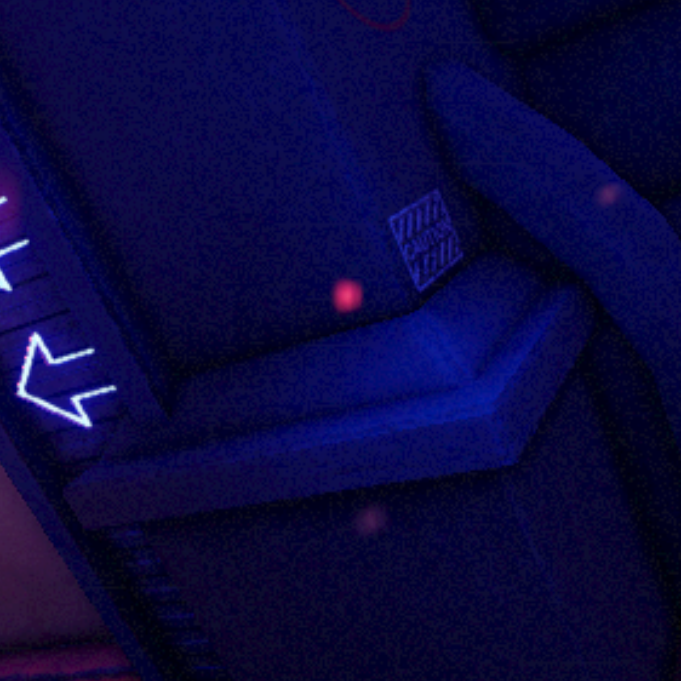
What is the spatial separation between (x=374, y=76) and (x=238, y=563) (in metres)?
4.38

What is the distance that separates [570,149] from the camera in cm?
659

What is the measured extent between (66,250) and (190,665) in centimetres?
491

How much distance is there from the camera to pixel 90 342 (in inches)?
284

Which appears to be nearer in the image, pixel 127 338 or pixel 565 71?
pixel 127 338

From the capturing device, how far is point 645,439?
7029 mm

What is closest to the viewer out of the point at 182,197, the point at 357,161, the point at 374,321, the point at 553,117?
the point at 357,161

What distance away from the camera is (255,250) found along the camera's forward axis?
6252mm

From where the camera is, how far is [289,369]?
6406 millimetres

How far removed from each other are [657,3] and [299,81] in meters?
4.13

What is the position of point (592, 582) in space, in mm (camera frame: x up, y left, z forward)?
(-2018, -2104, 6168)

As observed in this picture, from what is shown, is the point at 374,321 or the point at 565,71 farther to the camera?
the point at 565,71

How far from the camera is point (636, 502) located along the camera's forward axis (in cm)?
736

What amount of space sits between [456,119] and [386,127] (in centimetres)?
84

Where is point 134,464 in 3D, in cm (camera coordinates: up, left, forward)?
(-106, 167, 721)

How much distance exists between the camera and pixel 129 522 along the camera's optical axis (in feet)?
24.1

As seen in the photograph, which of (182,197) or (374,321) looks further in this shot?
(182,197)

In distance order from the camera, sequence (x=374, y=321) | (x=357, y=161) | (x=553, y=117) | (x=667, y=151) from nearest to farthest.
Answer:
(x=357, y=161) < (x=374, y=321) < (x=667, y=151) < (x=553, y=117)

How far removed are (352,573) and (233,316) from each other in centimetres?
235

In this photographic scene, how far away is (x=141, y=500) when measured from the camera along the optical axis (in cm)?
711

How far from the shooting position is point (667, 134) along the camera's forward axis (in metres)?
7.61

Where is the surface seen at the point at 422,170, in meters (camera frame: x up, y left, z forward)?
(1.37, -0.70, 6.26)

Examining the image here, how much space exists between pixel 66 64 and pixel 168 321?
2112mm
